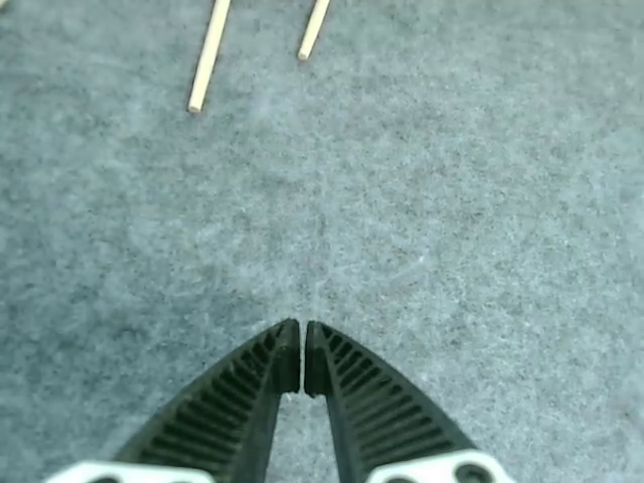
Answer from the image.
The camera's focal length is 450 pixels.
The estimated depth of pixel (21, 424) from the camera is 14.4cm.
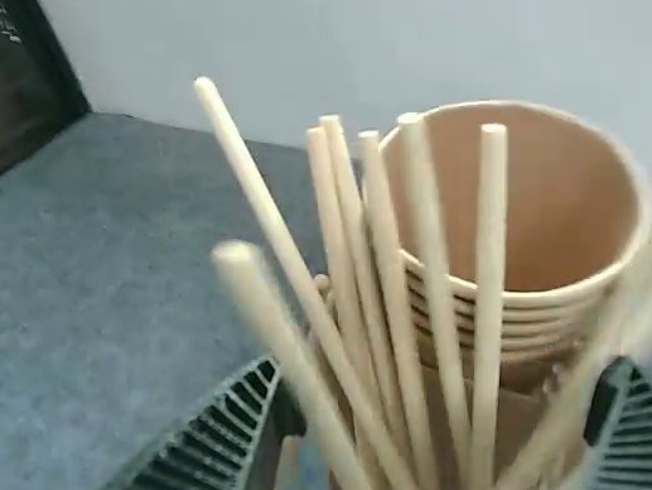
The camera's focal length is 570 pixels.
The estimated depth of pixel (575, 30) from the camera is 38.3cm.
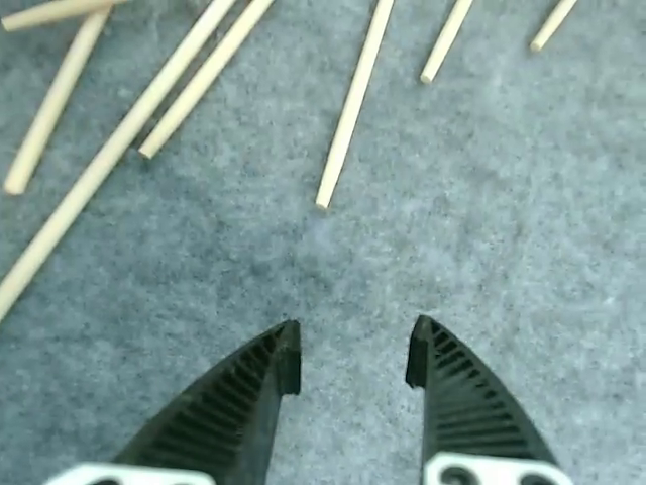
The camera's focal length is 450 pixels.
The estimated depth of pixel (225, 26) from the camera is 19.3cm.
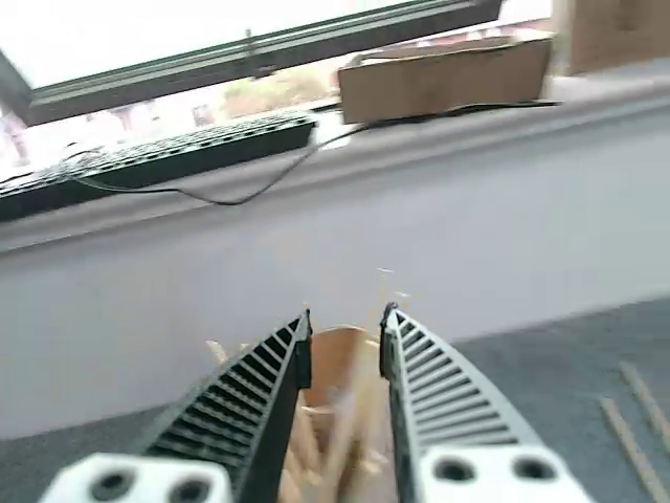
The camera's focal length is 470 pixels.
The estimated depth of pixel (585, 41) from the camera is 49.8cm.
